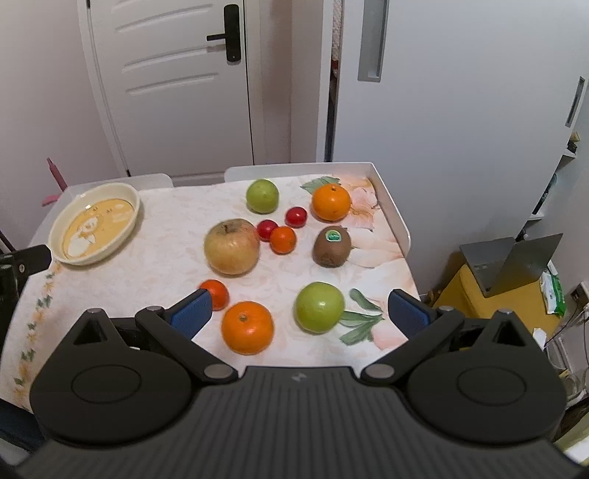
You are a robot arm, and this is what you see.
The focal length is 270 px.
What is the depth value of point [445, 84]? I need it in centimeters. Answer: Roughly 45.3 cm
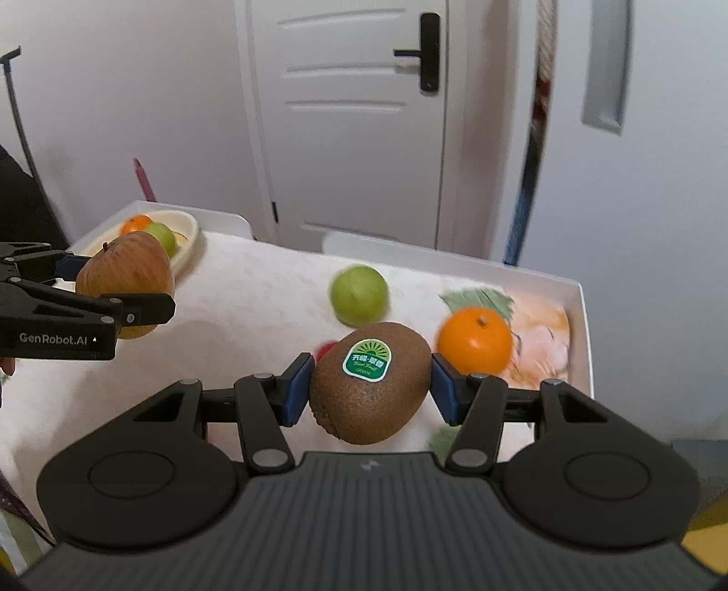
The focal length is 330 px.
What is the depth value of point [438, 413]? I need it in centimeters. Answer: Roughly 23.0 cm
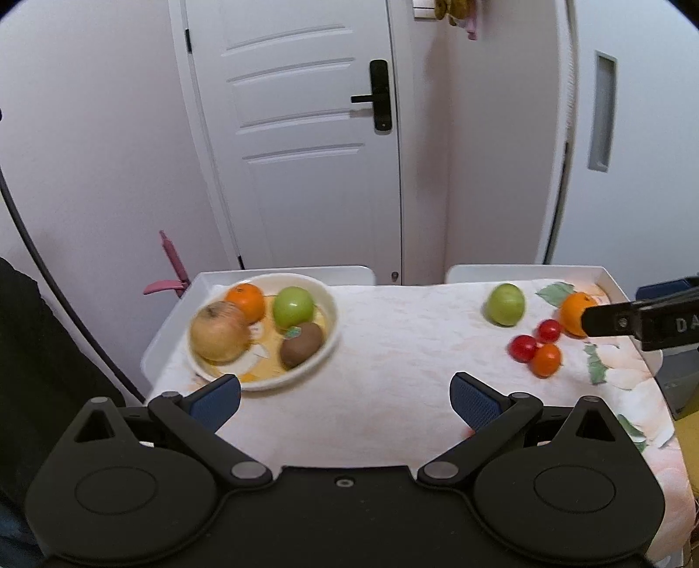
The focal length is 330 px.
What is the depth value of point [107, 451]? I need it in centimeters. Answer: Roughly 5.5 cm
